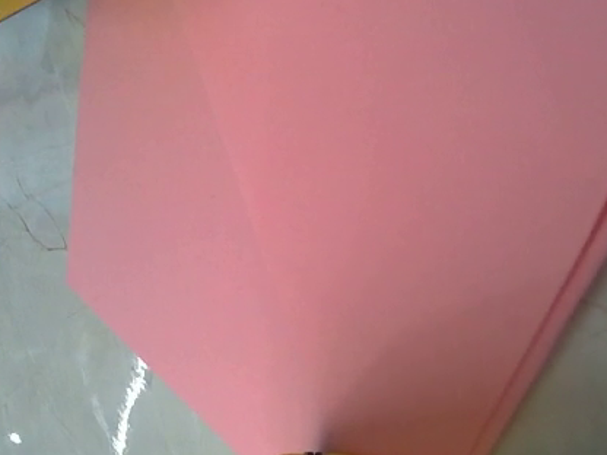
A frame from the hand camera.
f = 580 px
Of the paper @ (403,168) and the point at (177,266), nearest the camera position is the paper @ (403,168).
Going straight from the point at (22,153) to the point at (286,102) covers 0.085 m.
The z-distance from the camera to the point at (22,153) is 0.138 m.
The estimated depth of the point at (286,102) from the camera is 0.083 m.
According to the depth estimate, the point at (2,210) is 0.152 m from the camera.
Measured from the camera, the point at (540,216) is 0.063 m away.
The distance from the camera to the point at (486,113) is 0.065 m.
